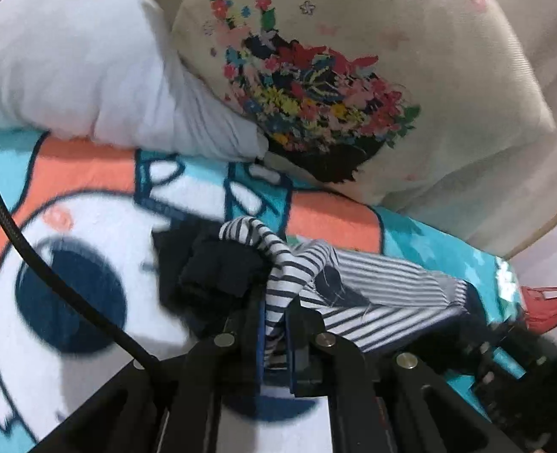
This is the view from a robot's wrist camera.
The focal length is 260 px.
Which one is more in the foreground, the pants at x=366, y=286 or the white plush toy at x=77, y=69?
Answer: the white plush toy
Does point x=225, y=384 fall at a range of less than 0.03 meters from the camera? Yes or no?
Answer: No
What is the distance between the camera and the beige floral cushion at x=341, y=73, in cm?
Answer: Looks like 15.7 centimeters.
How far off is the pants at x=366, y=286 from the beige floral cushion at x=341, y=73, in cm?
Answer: Approximately 18.3 centimeters.
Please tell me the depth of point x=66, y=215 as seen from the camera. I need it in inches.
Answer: Somewhere near 6.9 inches.
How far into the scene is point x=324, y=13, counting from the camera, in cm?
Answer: Maybe 12.1 centimeters.
